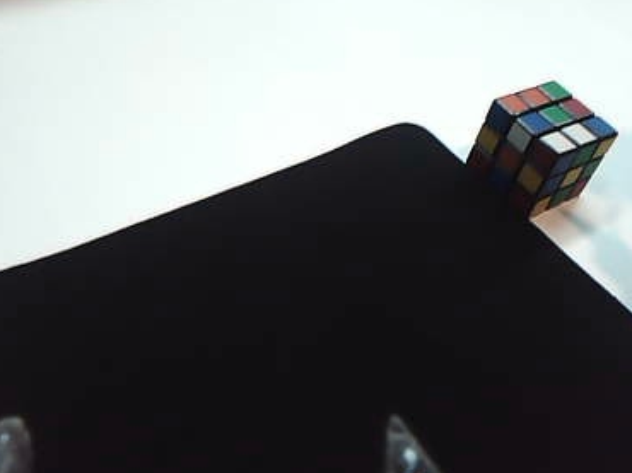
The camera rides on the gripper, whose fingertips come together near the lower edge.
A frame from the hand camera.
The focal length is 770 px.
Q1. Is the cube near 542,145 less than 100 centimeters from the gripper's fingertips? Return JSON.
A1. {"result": true}

